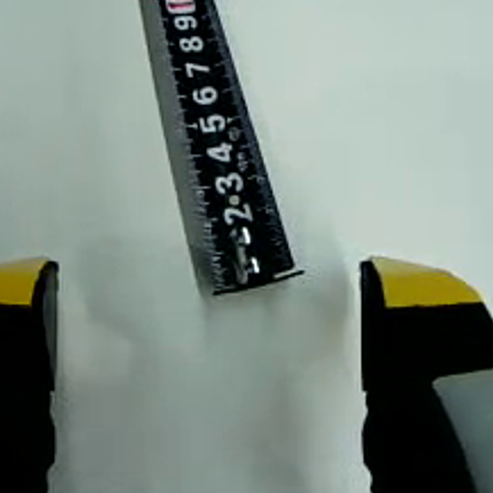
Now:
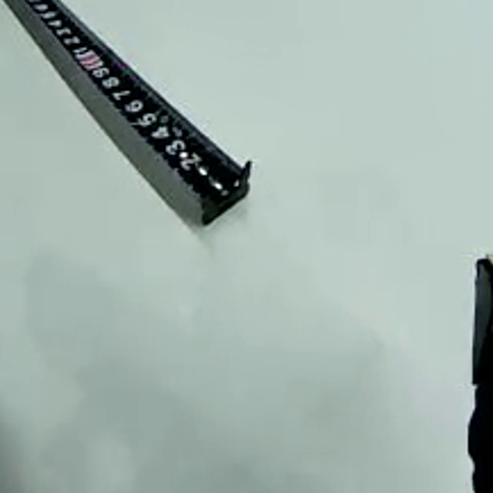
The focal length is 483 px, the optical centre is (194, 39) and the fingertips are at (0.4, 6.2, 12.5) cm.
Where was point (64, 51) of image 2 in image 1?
out of view
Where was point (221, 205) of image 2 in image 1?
[243, 286]
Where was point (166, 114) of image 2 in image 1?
[240, 128]
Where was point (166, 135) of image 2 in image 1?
[226, 159]
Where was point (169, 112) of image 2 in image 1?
[244, 125]
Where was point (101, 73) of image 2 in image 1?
[184, 25]
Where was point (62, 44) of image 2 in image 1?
out of view
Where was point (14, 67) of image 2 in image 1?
out of view
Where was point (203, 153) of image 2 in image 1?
[258, 211]
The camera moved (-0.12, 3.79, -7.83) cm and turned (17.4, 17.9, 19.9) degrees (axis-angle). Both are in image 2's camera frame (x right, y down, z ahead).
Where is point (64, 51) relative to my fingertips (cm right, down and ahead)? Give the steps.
Same point in image 1: out of view, so can't triangulate
Depth by eye: about 24.4 cm
Right of the camera = (x - centre x) * depth / focal length = (64 - 194) * 24.4 / 483 = -6.6 cm
Down from the camera = (y - centre y) * depth / focal length = (51 - 39) * 24.4 / 483 = 0.6 cm
From the fingertips = (right, down, depth) - fingertips = (-6.6, 0.6, 24.4) - (0.4, 6.2, 12.5) = (-7.0, -5.6, 11.9) cm
Would closing now pinch that exact spot? no
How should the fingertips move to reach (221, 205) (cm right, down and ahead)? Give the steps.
Same point in image 1: (243, 286)
Lens distortion: large, but it mostly cancels out here
With the camera's turn undone = (243, 286) rotated by (-17.4, -17.9, -19.9) degrees = (216, 492)
Parallax in y = 492 - 205 = 287 px
Pixels from centre = 492 - 39 = 453 px
Depth = (focal length * move down - pixels from centre * move ahead) / parallax = (483 * 3.79 - 453 * (-7.83)) / 287 = (1830.57 - (-3546.99)) / 287 = 5377.56 / 287 = 18.7 cm
Right of the camera: about 1.1 cm
Down from the camera: about 6.7 cm
From the fingertips = (right, down, depth) - fingertips = (1.1, 6.7, 18.7) - (0.4, 6.2, 12.5) = (0.7, 0.5, 6.2) cm
Would closing now pinch that exact spot? no
